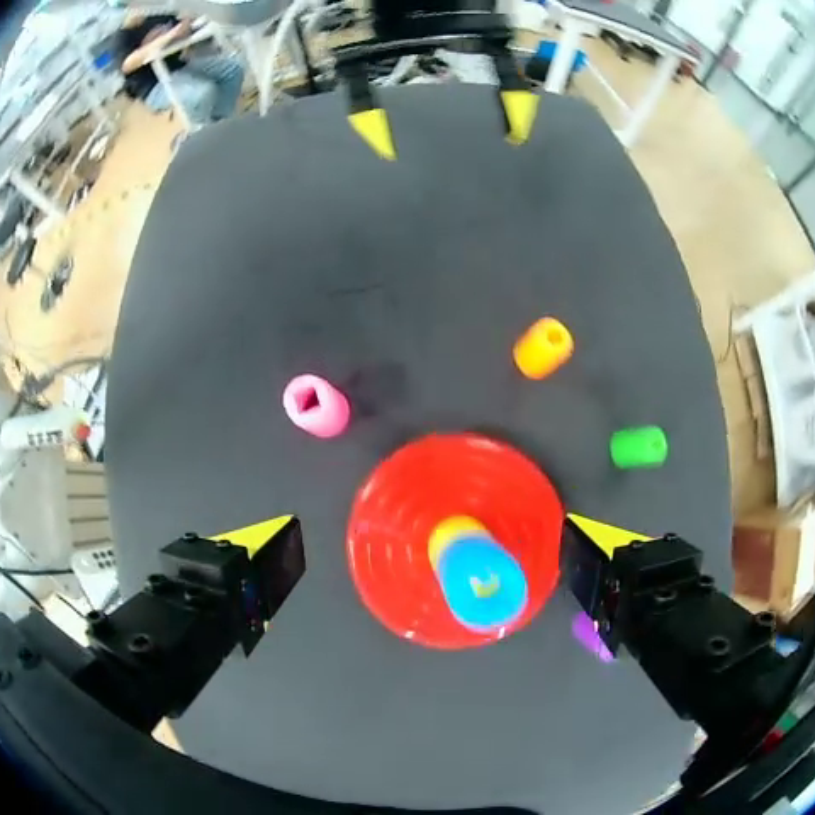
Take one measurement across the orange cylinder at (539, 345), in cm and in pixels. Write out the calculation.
Physical size ≈ 3.7 cm
Edge pixels: (525, 331), (559, 365)
Apparent size = √((559 - 525)² + (365 - 331)²) = 48 px
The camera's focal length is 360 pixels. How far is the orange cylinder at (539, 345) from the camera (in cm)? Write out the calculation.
Depth = focal length × physical size / apparent size = 360 × 3.7 / 48 = 27.8 cm
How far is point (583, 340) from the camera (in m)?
0.307
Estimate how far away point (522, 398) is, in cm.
29.4
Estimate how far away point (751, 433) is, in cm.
109.2
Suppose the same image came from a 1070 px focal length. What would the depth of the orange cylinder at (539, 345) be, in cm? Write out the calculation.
Depth = focal length × physical size / apparent size = 1070 × 3.7 / 48 = 82.5 cm
